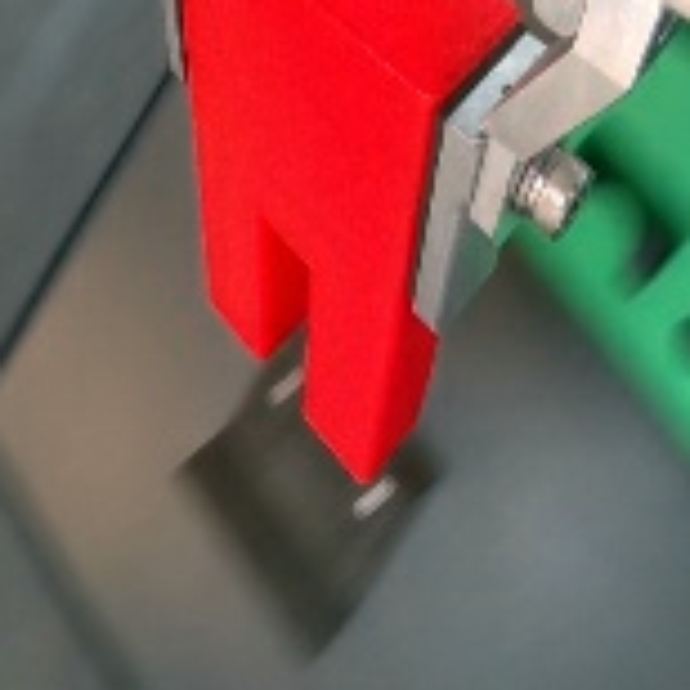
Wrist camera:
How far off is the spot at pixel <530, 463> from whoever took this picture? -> about 41.2cm
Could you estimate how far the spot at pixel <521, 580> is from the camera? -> about 40.9cm
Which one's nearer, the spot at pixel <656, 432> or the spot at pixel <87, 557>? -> the spot at pixel <656, 432>
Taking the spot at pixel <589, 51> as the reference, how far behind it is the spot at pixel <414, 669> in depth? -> about 32.6cm
